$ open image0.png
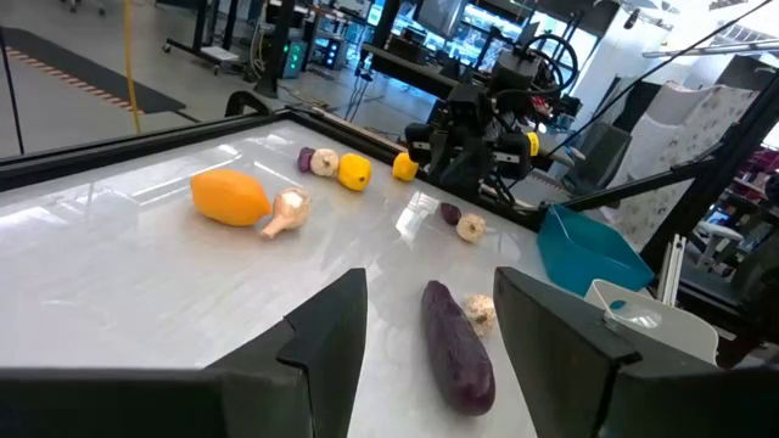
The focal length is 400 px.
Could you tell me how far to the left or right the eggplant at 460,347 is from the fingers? right by 1.6 in
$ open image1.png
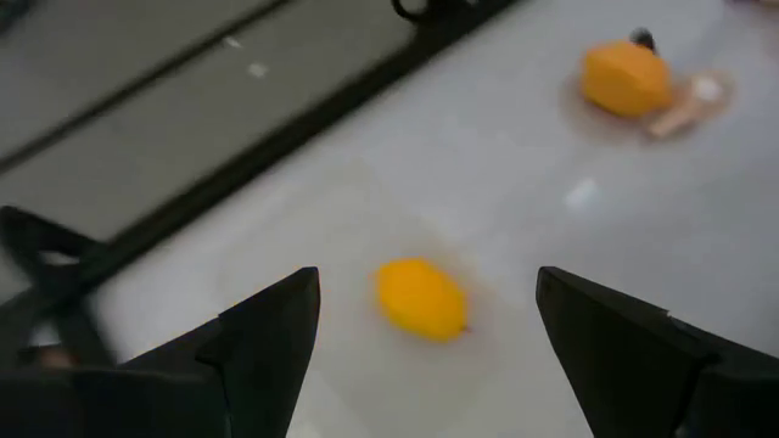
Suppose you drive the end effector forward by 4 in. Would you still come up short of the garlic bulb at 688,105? yes
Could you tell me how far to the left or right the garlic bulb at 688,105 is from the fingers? right by 9.1 in
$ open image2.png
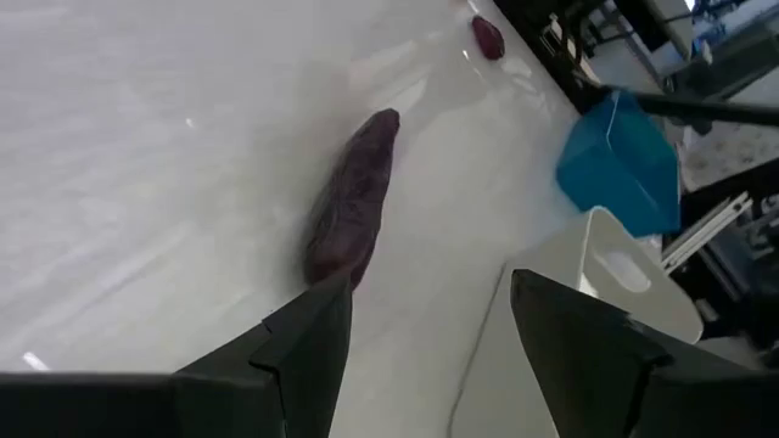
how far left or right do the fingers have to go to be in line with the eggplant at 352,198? left by 1.3 in
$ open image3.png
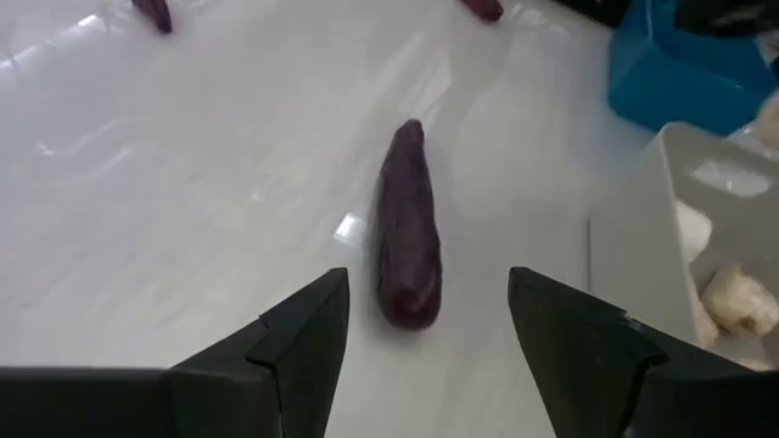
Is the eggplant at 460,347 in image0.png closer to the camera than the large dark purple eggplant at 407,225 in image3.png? no
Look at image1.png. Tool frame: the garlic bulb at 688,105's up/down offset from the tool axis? up by 1.5 in
